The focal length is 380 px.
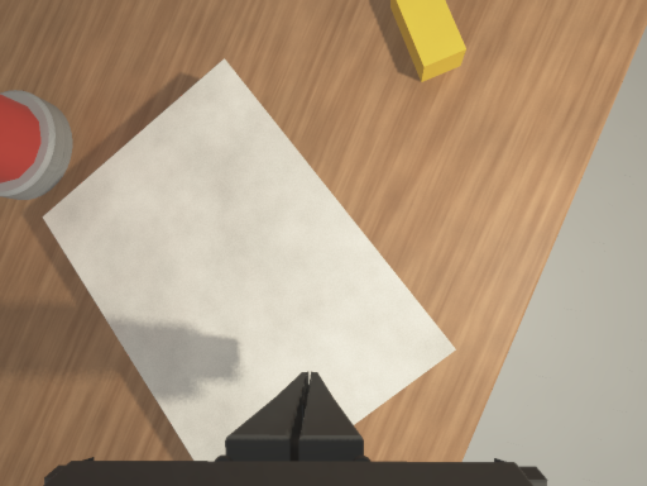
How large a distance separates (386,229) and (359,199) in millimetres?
30

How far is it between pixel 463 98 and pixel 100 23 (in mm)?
311

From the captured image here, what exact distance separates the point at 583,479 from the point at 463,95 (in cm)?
107.8

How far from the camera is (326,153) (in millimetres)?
286

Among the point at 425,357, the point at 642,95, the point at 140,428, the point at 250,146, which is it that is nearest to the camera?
the point at 425,357

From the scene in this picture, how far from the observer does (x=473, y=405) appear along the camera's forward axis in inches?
10.03

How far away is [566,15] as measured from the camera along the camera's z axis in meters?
0.264

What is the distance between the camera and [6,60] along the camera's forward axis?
1.124 feet

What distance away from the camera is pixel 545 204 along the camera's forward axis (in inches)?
10.12

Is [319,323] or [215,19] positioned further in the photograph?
[215,19]

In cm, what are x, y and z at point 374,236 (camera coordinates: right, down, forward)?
(3.7, -0.5, 27.5)

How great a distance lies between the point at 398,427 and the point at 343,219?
151mm

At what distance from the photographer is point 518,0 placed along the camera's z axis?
271mm

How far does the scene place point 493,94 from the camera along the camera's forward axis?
26.9cm

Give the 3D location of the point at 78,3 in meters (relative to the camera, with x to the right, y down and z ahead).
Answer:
(-0.215, -0.211, 0.334)

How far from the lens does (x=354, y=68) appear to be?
287mm

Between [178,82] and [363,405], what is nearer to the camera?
[363,405]

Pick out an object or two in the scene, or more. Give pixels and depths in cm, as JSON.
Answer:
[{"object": "block", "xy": [429, 36], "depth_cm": 25.8}, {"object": "box", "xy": [238, 270], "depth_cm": 23.2}]
